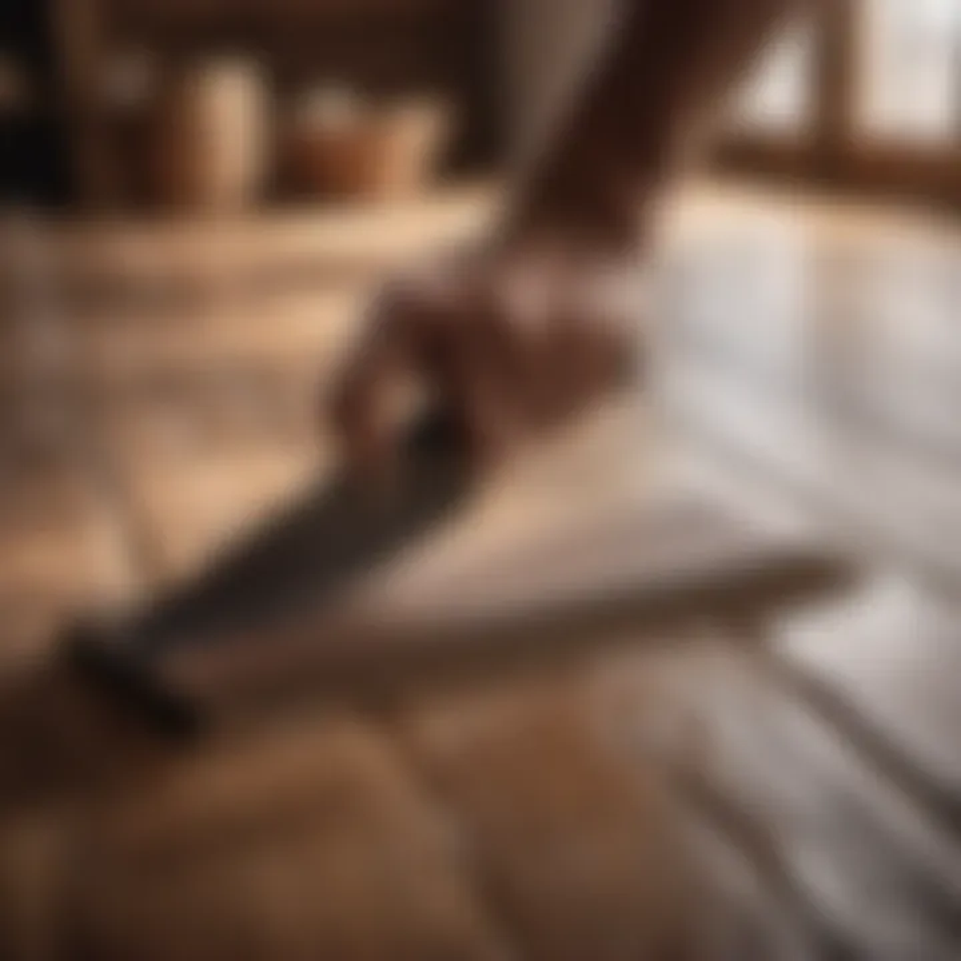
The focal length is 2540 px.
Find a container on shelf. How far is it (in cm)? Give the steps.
Location: (363, 144)
Edge pixels: (284, 147), (446, 140)
Size in pixels = √((446 − 284)² + (147 − 140)²) = 162 px
Real size ≈ 25.0 cm
Depth = focal length × real size ÷ size in pixels = 2540 × 25.0 ÷ 162 = 392.0 cm
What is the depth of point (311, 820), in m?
1.788
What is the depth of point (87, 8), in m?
4.062
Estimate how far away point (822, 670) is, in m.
1.862
